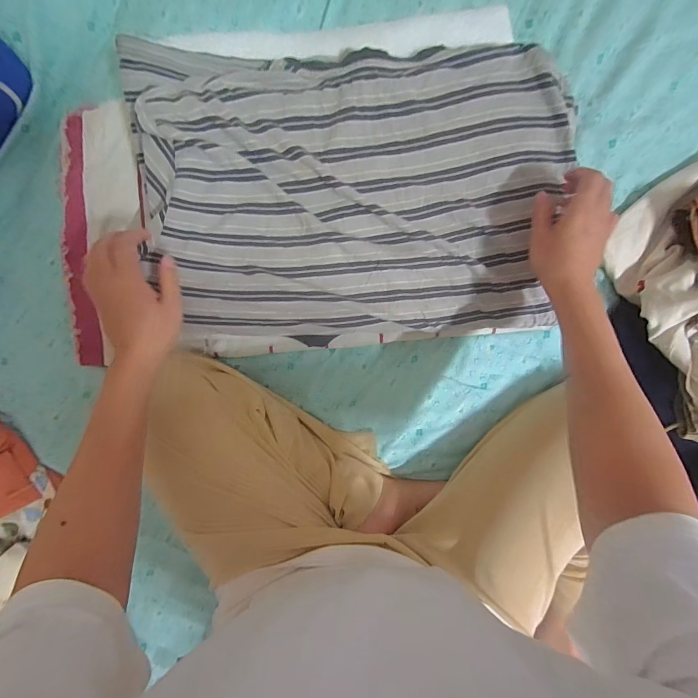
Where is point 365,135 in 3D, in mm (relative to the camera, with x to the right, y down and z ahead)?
(21, -269, 409)

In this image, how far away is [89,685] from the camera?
0.203 m

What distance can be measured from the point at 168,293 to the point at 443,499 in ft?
1.465

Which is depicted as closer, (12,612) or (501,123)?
(12,612)

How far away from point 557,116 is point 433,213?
0.183 meters

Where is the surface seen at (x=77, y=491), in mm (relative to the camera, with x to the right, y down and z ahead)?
(-233, 122, 278)

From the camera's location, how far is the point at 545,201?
0.380m

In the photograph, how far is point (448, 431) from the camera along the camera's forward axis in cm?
50.2

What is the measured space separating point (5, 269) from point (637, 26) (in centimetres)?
94.1

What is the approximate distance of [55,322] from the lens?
1.516 ft

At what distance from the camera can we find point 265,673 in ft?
0.706

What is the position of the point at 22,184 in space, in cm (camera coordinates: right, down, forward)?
(-47.1, -23.8, 46.9)

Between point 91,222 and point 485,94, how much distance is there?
1.776 feet

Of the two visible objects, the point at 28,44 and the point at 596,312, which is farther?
the point at 28,44

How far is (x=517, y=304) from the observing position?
422 mm

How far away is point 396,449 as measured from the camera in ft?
1.687

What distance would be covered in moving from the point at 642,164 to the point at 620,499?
48.4 cm

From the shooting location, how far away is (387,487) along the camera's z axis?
1.649 feet

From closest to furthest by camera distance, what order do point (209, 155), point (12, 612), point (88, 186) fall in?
1. point (12, 612)
2. point (209, 155)
3. point (88, 186)

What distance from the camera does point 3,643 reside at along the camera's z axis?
0.217 m

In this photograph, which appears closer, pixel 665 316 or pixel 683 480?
pixel 683 480

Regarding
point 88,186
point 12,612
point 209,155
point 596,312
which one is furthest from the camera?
point 88,186

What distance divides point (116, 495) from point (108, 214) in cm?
36.7
